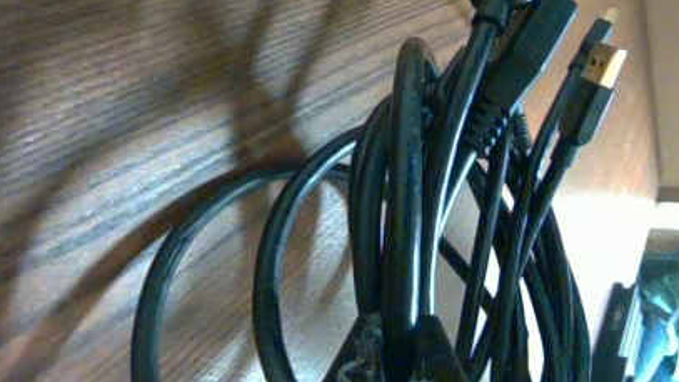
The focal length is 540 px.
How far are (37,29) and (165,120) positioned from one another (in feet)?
0.115

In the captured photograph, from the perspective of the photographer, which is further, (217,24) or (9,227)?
(217,24)

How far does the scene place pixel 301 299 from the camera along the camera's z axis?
0.185 meters

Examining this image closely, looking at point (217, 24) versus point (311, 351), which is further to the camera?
point (311, 351)

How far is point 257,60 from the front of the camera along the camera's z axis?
16.8cm

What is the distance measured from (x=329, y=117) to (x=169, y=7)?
2.66 inches

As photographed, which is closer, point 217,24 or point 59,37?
point 59,37

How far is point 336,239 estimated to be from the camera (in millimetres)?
197

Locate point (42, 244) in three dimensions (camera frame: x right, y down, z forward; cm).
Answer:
(-6.2, 1.1, 12.5)

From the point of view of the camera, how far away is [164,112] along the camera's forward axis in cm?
14.5

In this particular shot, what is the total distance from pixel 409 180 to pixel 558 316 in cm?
8.7

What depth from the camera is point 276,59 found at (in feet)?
0.569

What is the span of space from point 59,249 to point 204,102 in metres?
0.052

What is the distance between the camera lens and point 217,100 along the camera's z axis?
158 millimetres

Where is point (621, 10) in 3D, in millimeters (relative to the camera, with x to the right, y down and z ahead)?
(319, -204, 565)

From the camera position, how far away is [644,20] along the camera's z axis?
67.9cm

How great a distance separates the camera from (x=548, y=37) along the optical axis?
13.8 centimetres

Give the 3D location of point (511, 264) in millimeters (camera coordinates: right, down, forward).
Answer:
(50, 21, 155)

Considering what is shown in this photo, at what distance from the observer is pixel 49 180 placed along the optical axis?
0.125m

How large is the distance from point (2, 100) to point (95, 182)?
2.5 centimetres

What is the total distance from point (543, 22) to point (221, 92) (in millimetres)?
92

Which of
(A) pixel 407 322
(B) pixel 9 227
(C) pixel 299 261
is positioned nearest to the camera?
(A) pixel 407 322

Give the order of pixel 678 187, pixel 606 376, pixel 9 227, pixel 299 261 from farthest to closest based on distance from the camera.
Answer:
pixel 678 187, pixel 606 376, pixel 299 261, pixel 9 227
